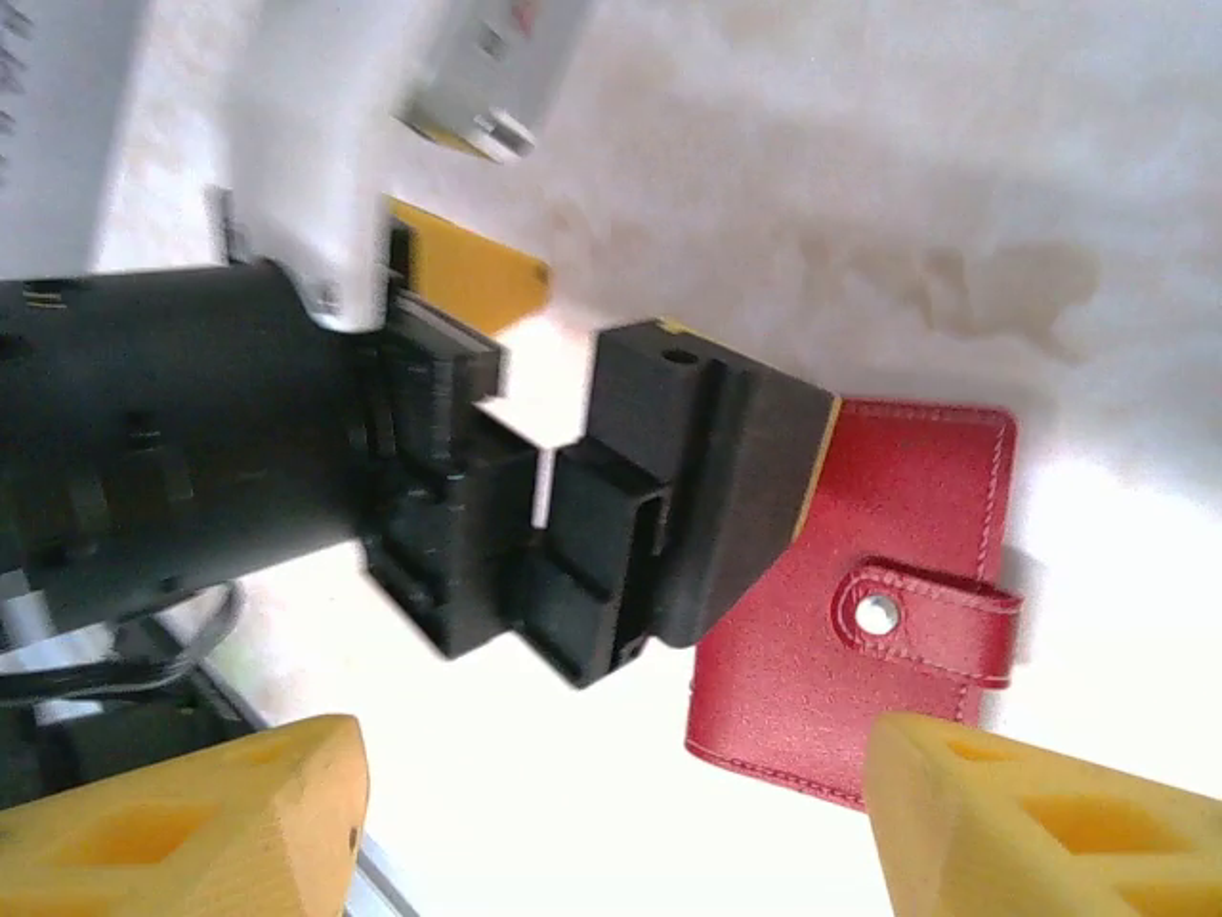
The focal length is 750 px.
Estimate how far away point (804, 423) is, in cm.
14.1
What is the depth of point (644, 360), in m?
0.121
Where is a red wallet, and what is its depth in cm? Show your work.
Pixel: (881, 612)
Endpoints: (781, 783), (1003, 413)
Size in the image = √((1003 − 781)² + (783 − 413)²) = 431 px
True size ≈ 11.1 cm
Depth = focal length × true size / size in the image = 750 × 11.1 / 431 = 19.3 cm
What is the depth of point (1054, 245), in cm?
18.2
